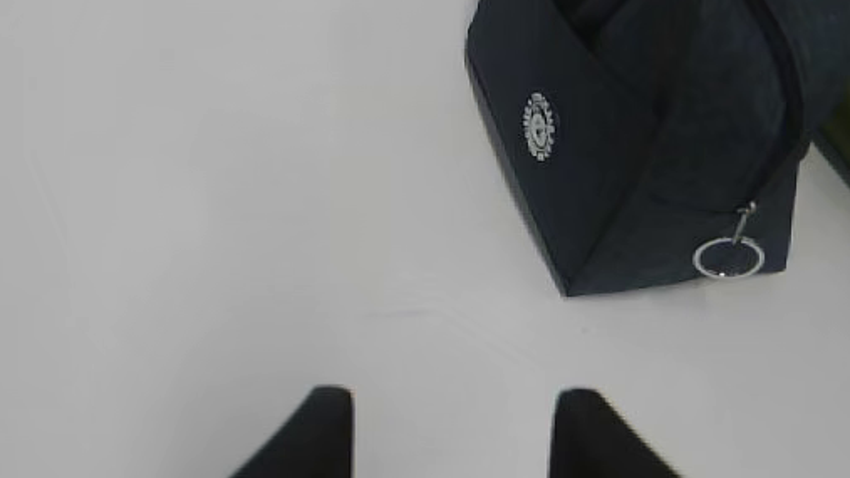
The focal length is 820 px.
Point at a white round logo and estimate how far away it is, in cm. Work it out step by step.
Location: (540, 126)
Edge pixels: (539, 93), (539, 160)
Apparent size = 160 - 93 = 67 px
Physical size: about 3.1 cm
Depth = focal length * physical size / apparent size = 820 * 3.1 / 67 = 37.9 cm
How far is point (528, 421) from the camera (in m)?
0.338
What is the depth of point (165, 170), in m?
0.420
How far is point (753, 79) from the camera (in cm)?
28.5
